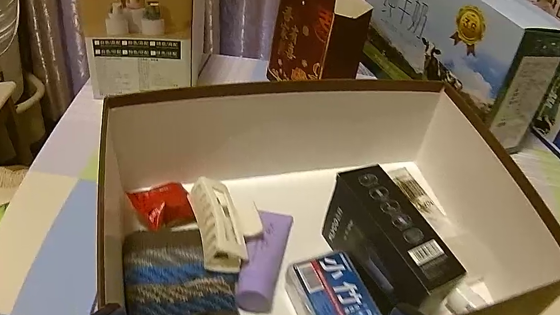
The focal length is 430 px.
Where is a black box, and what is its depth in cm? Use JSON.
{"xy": [373, 220], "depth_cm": 32.5}
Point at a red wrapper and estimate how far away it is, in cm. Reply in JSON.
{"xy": [160, 207], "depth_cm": 37.5}
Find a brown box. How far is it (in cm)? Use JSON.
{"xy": [322, 20], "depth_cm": 44.4}
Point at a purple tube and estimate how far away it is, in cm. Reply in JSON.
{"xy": [258, 274], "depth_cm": 34.6}
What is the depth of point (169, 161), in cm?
40.8
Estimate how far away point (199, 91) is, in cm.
36.0
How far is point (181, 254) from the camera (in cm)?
35.0
